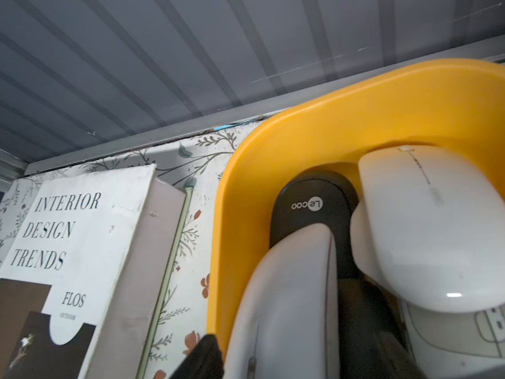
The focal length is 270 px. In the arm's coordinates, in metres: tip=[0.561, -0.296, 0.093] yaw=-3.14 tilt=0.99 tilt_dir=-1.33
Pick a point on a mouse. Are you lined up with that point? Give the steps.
Mouse: at (436, 223)
Spot straight below the gripper: (317, 345)
Gap right in the image ≈ 0.058 m
Gap up in the image ≈ 0.042 m
Image right, in the arm's axes = (cos(yaw), sin(yaw)) = (cos(-3.14), sin(-3.14)) = (-1.000, -0.002)
Image up, in the arm's axes = (-sin(yaw), cos(yaw)) = (0.002, -1.000)
Move = gap right * image right + gap up * image up = 0.058 * (-1.000, -0.002) + 0.042 * (0.002, -1.000) = (-0.058, -0.042) m
Target = tip + move = (0.561, -0.296) + (-0.058, -0.042) = (0.503, -0.338) m
Distance to move = sqrt((-0.058)^2 + (-0.042)^2) = 0.072 m
Lined up (within 0.02 m)? 0.072 >= 0.02, so no
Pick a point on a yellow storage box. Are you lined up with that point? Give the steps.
Yellow storage box: at (470, 106)
Spot straight below the gripper: (317, 345)
Gap right in the image ≈ 0.089 m
Gap up in the image ≈ 0.101 m
Image right, in the arm's axes = (cos(yaw), sin(yaw)) = (cos(-3.14), sin(-3.14)) = (-1.000, -0.002)
Image up, in the arm's axes = (-sin(yaw), cos(yaw)) = (0.002, -1.000)
Move = gap right * image right + gap up * image up = 0.089 * (-1.000, -0.002) + 0.101 * (0.002, -1.000) = (-0.089, -0.101) m
Target = tip + move = (0.561, -0.296) + (-0.089, -0.101) = (0.472, -0.397) m
Distance to move = sqrt((-0.089)^2 + (-0.101)^2) = 0.135 m
Lined up (within 0.02 m)? 0.135 >= 0.02, so no
